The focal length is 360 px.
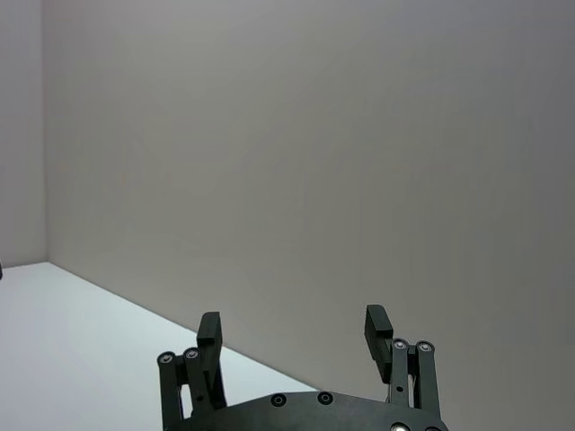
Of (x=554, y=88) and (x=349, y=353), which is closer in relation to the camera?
(x=554, y=88)

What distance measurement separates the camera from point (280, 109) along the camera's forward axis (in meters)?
0.418

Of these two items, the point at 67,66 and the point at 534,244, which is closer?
the point at 534,244

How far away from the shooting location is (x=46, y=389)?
1.270 feet

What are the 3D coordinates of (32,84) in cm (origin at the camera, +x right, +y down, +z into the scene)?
(-49.0, -25.5, 68.1)

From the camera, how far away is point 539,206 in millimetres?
291

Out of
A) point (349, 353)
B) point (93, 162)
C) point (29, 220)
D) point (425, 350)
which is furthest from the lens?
point (29, 220)

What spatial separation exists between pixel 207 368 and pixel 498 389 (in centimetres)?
30.9

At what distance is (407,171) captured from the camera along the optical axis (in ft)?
1.138

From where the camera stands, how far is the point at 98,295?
619 mm

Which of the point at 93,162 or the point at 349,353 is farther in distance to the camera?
the point at 93,162

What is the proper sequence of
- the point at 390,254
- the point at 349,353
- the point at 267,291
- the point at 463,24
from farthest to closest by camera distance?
the point at 267,291 > the point at 349,353 > the point at 390,254 > the point at 463,24

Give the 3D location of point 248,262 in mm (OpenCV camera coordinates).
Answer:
(-49, 62, 471)

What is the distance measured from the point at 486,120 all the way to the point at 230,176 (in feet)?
0.984

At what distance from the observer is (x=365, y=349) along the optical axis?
39.2cm

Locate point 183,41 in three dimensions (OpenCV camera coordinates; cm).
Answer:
(-14.2, -24.4, 49.2)

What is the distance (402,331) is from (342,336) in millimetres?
71

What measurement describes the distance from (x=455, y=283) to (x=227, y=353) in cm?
30.8

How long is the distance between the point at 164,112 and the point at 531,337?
52.2 cm

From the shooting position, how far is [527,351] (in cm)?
30.7

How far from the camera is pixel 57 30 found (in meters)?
0.664

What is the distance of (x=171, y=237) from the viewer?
0.549m

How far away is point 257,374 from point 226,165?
27.1 centimetres
